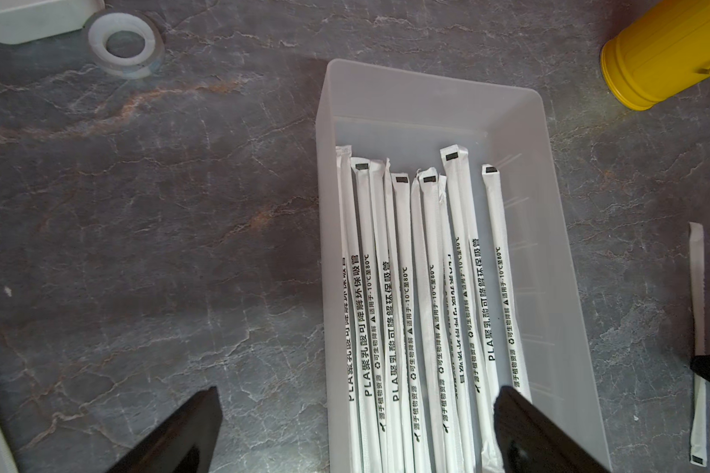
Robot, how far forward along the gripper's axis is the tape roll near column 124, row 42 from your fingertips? 179 millimetres.
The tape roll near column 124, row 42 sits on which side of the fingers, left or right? Left.
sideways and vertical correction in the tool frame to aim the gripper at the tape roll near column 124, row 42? Left by 163 millimetres / up by 112 millimetres.
